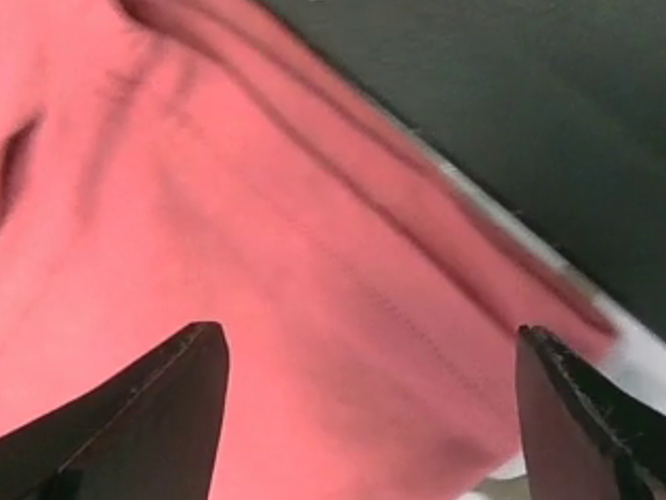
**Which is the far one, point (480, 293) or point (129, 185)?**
Comparing point (129, 185) and point (480, 293), the more distant object is point (129, 185).

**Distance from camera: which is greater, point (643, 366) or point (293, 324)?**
Of point (643, 366) and point (293, 324), the camera is farther from point (293, 324).

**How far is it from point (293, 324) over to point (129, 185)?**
The estimated distance from point (129, 185) to point (293, 324) is 5.2 cm.

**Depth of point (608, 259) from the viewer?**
Point (608, 259) is at a depth of 16.0 cm.

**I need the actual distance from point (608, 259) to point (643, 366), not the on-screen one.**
The real-world distance between point (608, 259) and point (643, 366) is approximately 2.4 cm.

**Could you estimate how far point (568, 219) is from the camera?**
The distance between the lens and point (568, 219) is 16.2 cm.

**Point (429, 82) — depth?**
The range from the camera to point (429, 82) is 16.6 cm.

